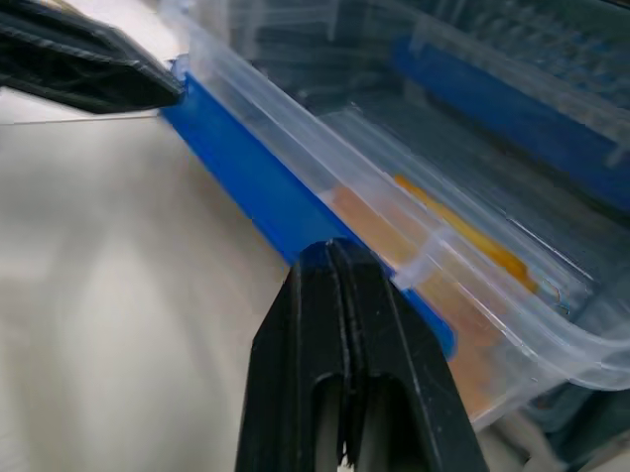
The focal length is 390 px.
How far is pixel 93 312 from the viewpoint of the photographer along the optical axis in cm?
16.6

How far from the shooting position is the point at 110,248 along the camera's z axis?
19.5 cm

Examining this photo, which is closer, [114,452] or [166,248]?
[114,452]

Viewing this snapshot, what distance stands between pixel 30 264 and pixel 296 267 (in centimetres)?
16.2

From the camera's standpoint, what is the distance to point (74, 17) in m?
0.127

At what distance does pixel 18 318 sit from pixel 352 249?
0.493 ft

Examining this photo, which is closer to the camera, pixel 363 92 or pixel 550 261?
pixel 550 261

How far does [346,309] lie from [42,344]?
0.143 metres

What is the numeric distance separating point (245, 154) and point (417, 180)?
5.25 inches

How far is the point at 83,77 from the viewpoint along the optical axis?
127 mm

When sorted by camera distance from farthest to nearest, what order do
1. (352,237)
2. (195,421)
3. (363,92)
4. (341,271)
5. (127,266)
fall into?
(363,92) → (127,266) → (195,421) → (352,237) → (341,271)

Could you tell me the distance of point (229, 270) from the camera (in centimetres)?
20.4

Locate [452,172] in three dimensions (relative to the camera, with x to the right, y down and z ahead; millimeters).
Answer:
(93, -43, 264)

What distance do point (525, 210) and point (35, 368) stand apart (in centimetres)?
26.3

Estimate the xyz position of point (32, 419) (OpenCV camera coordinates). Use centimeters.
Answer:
(-9.5, 6.2, 13.0)

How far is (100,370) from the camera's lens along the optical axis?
0.487 feet

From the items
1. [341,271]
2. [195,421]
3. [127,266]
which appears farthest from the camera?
[127,266]

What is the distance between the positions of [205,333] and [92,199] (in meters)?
0.112

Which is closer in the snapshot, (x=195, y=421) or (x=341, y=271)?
(x=341, y=271)

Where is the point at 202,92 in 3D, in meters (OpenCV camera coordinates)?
(-0.045, -0.058, 0.156)

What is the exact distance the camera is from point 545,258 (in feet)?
0.720

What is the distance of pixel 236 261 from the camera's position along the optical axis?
209 millimetres

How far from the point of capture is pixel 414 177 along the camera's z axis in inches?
9.86
